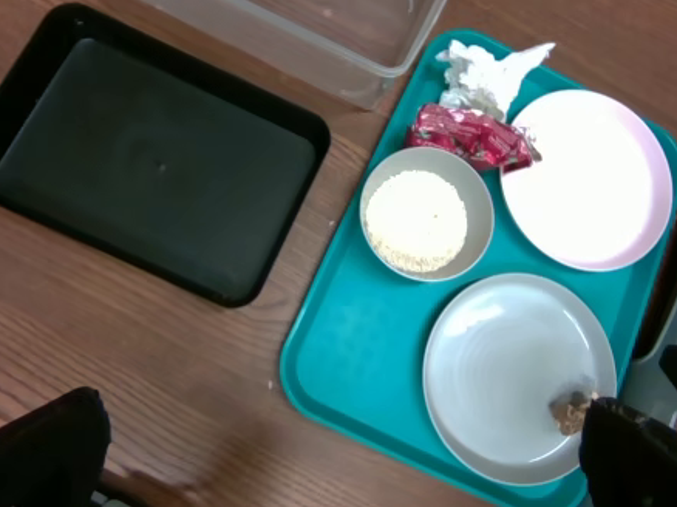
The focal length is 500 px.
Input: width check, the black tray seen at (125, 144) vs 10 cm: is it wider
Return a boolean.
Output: true
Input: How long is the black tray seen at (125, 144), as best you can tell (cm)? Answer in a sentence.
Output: That's around 27.3 cm.
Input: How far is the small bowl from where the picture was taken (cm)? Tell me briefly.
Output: 45.9 cm, roughly.
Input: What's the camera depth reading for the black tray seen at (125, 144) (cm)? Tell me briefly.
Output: Around 45.7 cm.
